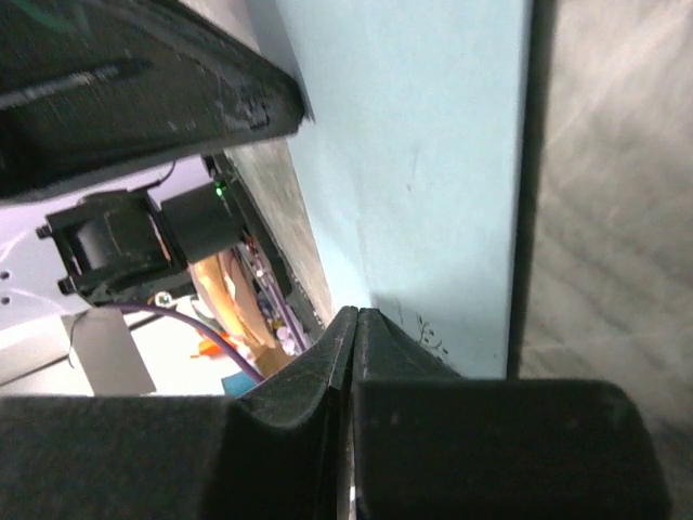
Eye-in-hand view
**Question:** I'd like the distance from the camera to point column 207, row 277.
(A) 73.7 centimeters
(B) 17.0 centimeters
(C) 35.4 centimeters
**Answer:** A

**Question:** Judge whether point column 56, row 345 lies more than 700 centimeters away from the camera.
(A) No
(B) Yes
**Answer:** A

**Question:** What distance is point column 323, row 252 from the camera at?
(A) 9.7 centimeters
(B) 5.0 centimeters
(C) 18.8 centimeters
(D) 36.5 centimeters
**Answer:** C

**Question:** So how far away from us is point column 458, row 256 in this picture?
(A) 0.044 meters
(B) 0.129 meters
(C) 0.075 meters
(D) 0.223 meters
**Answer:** C

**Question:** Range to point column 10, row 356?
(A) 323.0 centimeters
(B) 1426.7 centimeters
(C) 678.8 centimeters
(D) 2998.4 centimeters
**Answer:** A

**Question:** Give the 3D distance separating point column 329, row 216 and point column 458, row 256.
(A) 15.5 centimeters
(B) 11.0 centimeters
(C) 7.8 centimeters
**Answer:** C

